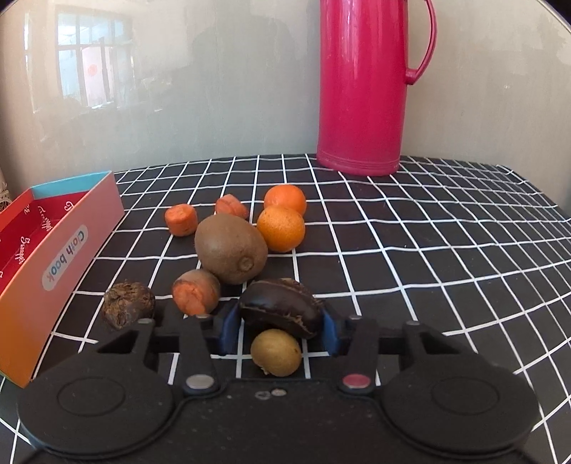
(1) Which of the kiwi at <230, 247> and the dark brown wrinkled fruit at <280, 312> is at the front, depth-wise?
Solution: The dark brown wrinkled fruit.
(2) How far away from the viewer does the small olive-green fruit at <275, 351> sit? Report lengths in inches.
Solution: 4.8 in.
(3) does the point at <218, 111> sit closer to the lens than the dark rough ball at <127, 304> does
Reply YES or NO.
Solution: NO.
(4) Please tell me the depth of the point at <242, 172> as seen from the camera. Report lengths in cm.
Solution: 36.7 cm.
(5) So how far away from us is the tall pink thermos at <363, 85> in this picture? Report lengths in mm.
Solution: 291 mm.
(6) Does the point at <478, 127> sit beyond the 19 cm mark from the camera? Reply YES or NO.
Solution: YES.
